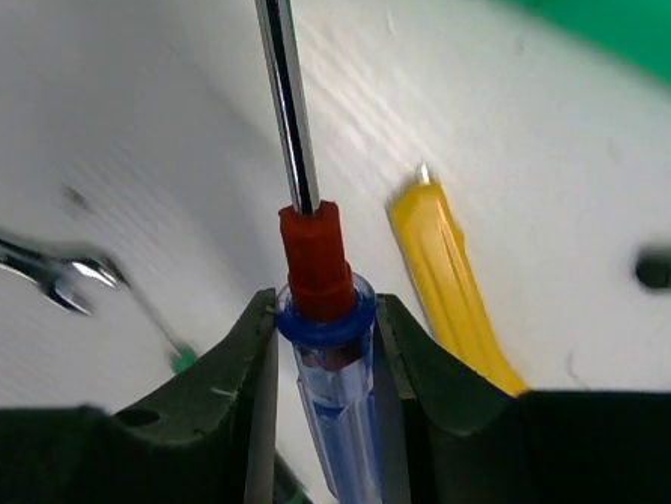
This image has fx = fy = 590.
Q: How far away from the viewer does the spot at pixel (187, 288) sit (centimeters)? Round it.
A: 23 centimeters or so.
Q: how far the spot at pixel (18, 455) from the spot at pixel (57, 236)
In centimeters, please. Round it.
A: The distance is about 19 centimeters.
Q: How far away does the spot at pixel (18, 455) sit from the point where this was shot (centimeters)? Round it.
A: It's roughly 3 centimeters from the lens.
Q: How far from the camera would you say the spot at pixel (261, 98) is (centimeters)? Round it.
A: Close to 20 centimeters.
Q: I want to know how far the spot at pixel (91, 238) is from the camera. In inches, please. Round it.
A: The camera is 8 inches from the spot at pixel (91, 238).
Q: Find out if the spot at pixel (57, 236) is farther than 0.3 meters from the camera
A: nope
